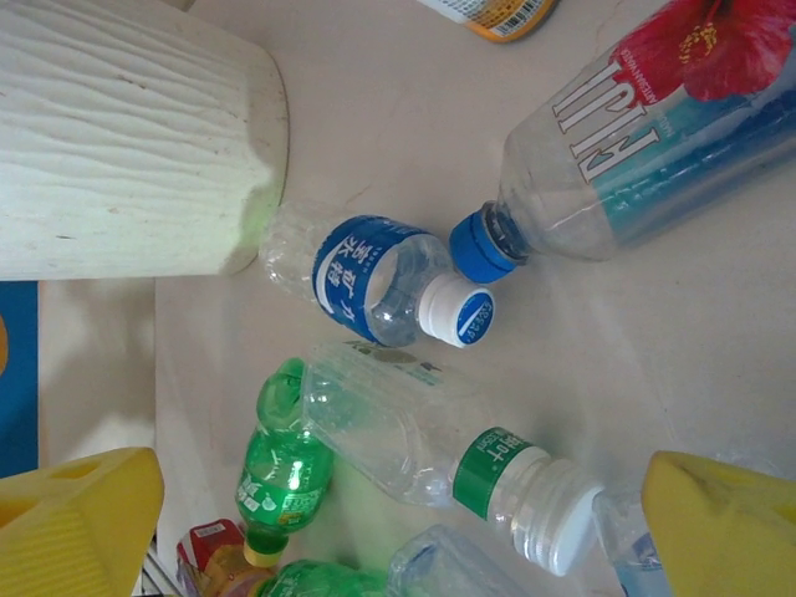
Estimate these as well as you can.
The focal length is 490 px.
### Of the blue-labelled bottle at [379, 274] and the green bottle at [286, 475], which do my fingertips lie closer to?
blue-labelled bottle

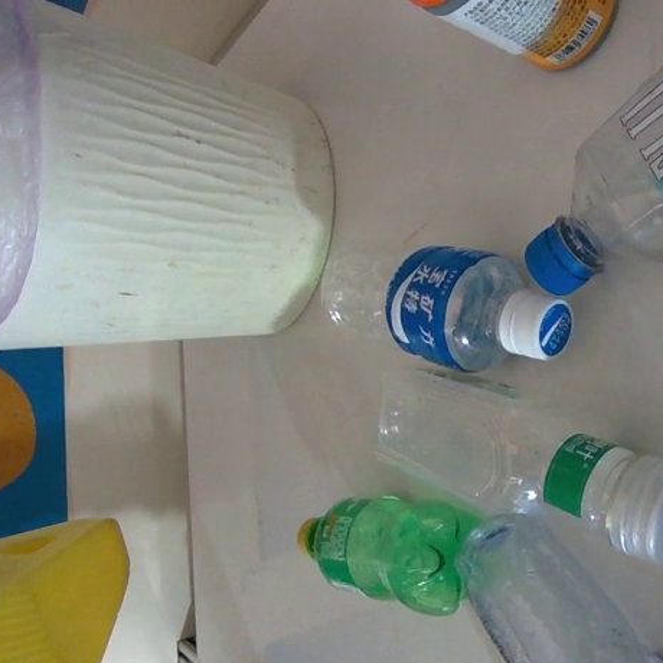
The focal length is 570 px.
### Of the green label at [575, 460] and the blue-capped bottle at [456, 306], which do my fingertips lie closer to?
green label

